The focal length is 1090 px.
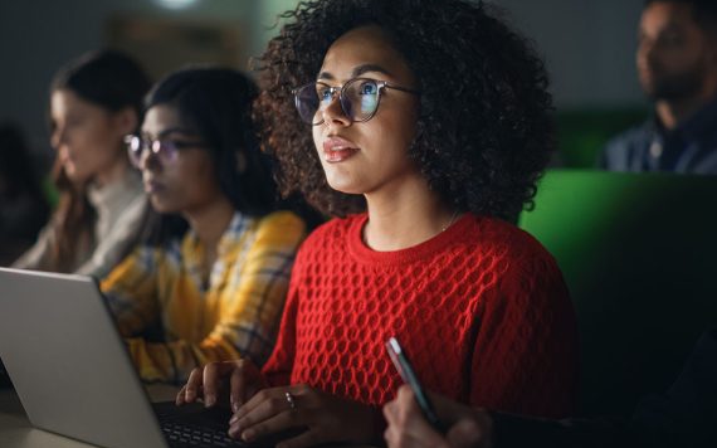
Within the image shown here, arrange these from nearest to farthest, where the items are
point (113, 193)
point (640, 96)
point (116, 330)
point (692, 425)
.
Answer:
point (116, 330) < point (692, 425) < point (113, 193) < point (640, 96)

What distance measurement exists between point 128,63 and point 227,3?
6.61 metres

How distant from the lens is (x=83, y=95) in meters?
2.47

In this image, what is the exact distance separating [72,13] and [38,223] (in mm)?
4320

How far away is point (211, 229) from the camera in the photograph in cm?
197

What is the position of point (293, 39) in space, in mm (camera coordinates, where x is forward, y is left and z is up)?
(1573, 94, 268)

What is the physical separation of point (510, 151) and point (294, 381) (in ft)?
1.39

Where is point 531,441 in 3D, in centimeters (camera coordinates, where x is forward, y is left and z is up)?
(102, -16, -20)

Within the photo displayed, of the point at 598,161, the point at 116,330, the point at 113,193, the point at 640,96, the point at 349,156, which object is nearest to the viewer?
the point at 116,330

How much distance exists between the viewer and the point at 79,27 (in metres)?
8.19

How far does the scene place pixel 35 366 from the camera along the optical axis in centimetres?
112

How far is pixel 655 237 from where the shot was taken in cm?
149

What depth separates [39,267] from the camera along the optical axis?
2.64 meters

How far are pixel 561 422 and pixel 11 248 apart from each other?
9.67 ft

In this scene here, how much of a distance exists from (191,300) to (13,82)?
6.52 m

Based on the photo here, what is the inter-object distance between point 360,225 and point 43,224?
2.98 meters

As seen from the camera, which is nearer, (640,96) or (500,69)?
(500,69)

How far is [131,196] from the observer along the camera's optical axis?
8.19 ft

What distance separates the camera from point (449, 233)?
1401 mm

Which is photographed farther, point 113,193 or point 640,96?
point 640,96

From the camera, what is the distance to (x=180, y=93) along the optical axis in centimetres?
194

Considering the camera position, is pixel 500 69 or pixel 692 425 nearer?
pixel 692 425

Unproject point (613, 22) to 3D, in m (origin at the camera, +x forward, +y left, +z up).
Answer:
(7.74, -1.81, 1.43)
